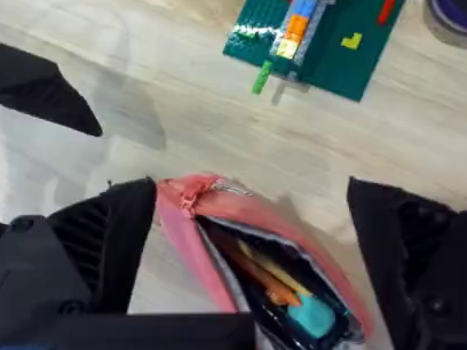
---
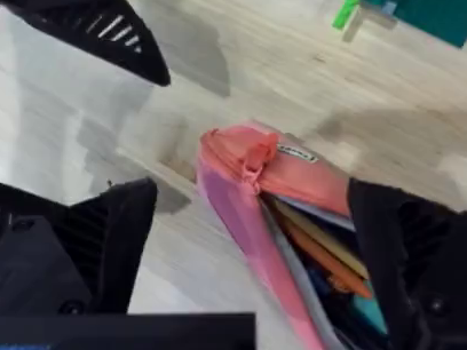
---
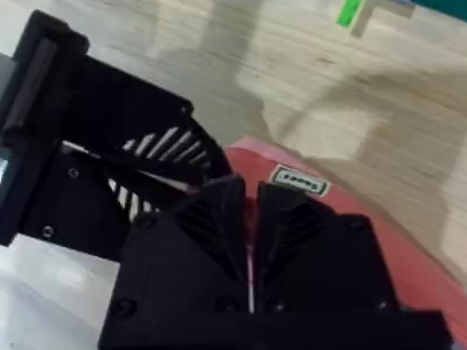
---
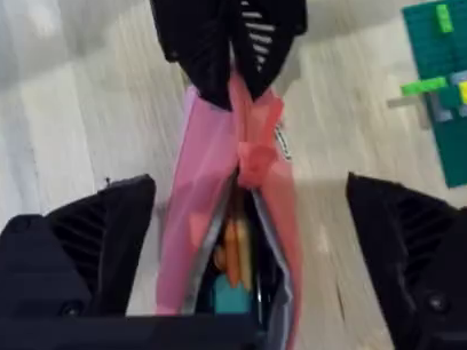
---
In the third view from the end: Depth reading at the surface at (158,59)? Around 25.1 cm.
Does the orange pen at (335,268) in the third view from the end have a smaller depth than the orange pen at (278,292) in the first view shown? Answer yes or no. Yes.
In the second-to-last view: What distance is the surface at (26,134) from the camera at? Around 17.4 cm.
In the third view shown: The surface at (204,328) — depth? Around 9.9 cm.
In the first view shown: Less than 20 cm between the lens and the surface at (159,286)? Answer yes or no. No.
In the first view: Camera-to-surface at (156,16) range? Around 49.4 cm.
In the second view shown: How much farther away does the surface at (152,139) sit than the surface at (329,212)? Around 13.2 cm.
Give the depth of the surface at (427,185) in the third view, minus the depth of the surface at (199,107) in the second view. -9.4 cm.
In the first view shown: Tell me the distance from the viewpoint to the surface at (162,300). Around 44.4 cm.
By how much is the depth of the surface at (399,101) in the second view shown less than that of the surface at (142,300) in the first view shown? 12.6 cm.
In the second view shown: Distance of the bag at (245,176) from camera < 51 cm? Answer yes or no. Yes.
